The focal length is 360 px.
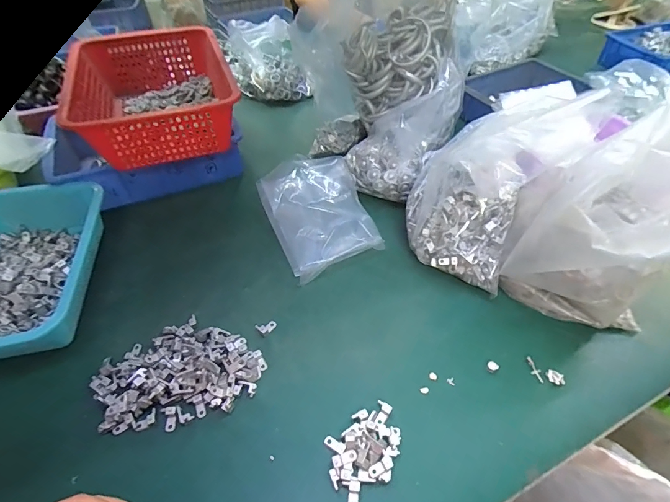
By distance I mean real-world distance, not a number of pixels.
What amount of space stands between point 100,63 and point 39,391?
496 millimetres

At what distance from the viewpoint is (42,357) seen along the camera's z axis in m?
0.46

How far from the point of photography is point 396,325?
1.505 ft

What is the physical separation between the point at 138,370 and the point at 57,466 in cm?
11.0

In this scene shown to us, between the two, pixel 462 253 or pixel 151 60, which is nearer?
pixel 462 253

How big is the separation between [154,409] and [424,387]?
11.89 inches

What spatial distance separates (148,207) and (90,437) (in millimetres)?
413

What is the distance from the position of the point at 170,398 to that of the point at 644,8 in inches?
63.95

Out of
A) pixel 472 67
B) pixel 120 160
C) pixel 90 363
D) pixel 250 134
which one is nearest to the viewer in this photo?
pixel 90 363

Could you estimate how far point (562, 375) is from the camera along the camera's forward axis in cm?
41.6

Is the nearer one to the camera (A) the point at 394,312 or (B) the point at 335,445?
(B) the point at 335,445

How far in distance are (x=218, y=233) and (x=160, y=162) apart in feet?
0.47

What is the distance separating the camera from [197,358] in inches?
16.63

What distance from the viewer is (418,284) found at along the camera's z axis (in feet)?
1.65

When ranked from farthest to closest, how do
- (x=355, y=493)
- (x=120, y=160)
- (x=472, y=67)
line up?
1. (x=472, y=67)
2. (x=120, y=160)
3. (x=355, y=493)

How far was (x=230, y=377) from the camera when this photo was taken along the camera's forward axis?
415 mm

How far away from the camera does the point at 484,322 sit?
1.528ft

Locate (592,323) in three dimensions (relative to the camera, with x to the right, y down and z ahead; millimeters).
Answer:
(314, 89, 440)

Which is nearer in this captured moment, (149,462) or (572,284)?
(149,462)

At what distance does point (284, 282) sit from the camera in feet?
1.71

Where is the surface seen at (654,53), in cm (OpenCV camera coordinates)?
(75.6, -46.7, 85.2)

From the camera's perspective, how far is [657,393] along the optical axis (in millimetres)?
403

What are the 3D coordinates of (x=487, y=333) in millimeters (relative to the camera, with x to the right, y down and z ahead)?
(193, 104, 455)
